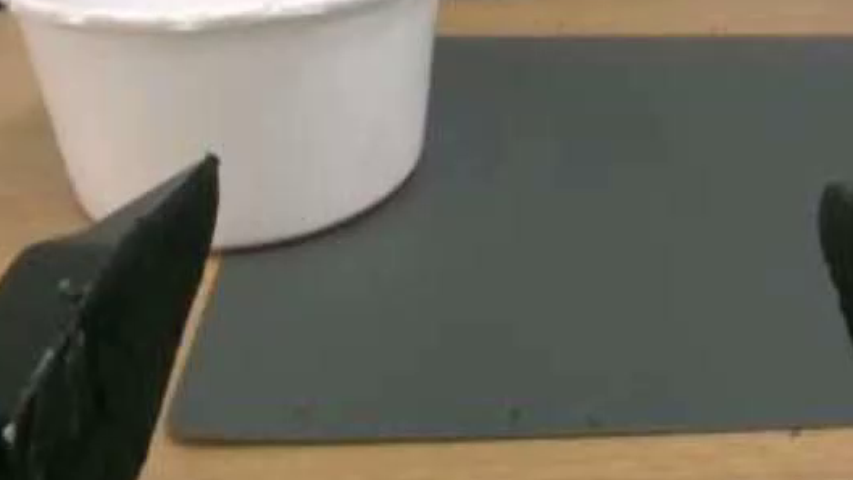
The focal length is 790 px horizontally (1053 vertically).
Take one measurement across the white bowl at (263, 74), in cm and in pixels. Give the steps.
Physical size ~ 17.9 cm
Edge pixels: (36, 74), (428, 74)
Size in the image = 428 - 36 = 392 px
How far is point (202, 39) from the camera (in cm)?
31.1
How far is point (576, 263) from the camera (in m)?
0.36
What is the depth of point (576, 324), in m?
0.32
